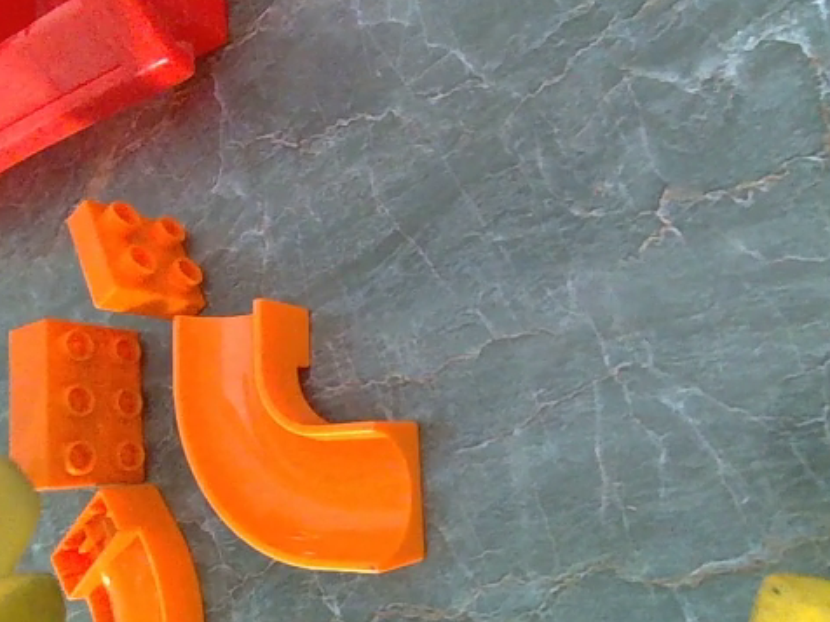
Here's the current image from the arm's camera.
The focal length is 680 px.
### Should the gripper translate right or left in the image frame to increase separation from the small orange curve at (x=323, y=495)?
Options: left | right
right

### which way should the gripper go, right or left, to give the orange block at (x=75, y=401) more room?
Options: left | right
right

### Would the fingertips stop short of the orange block at (x=75, y=401) with the gripper advancing 20 centimetres?
Options: Yes | No
No

